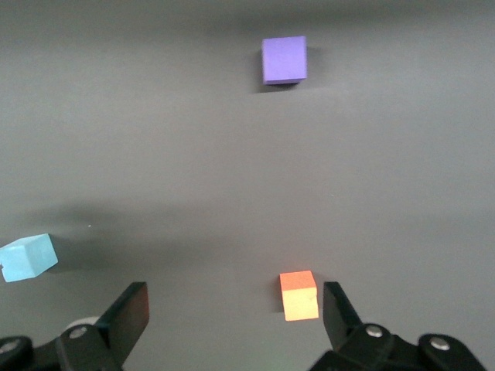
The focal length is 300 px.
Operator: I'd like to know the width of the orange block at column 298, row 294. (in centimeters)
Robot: 6.4 cm.
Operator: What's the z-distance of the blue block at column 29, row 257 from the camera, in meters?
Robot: 0.529 m.
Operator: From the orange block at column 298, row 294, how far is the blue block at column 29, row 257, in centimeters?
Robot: 48.6 cm.
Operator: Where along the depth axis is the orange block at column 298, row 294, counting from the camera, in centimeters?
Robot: 53.7 cm.
